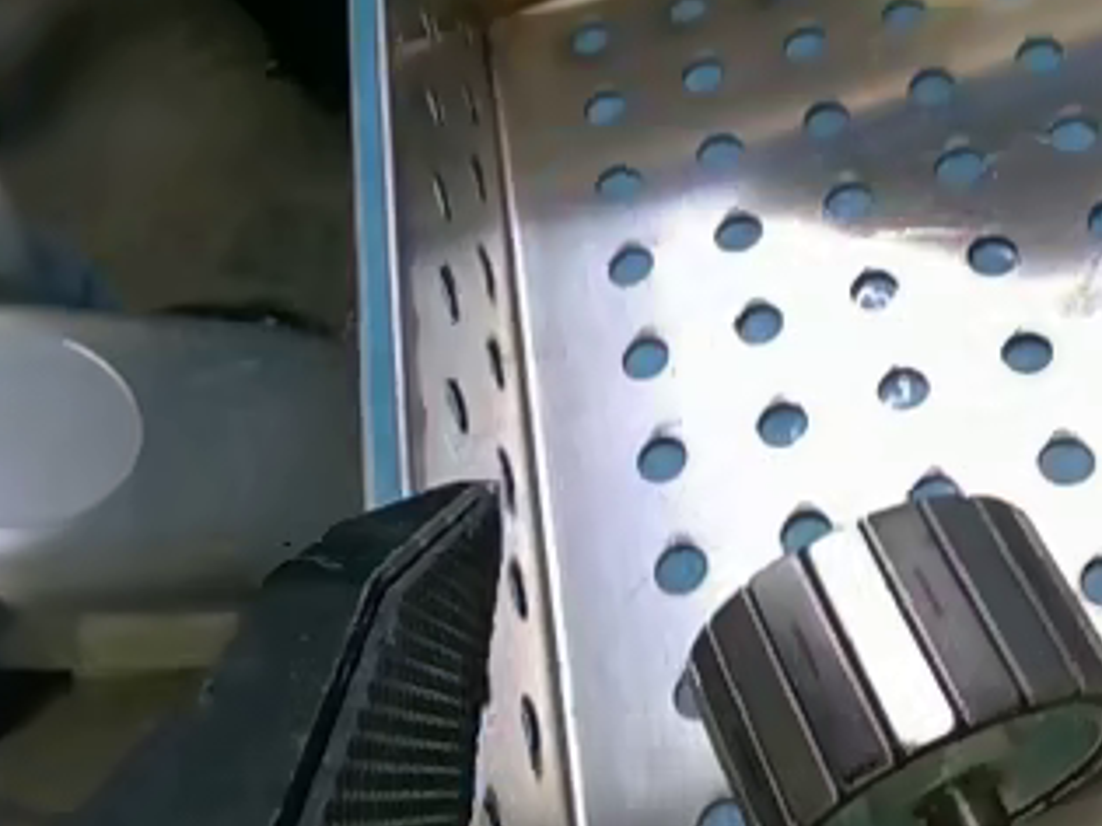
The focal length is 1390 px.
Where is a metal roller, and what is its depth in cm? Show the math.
Position in the image: (904, 684)
Endpoints: (726, 768), (1081, 612)
Size in the image = √((1081 − 726)² + (768 − 612)²) = 388 px
True size ≈ 3.0 cm
Distance from the camera = focal length × true size / size in the image = 1390 × 3.0 / 388 = 10.7 cm
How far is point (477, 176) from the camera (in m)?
0.17
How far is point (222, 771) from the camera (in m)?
0.07
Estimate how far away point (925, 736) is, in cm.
9.9
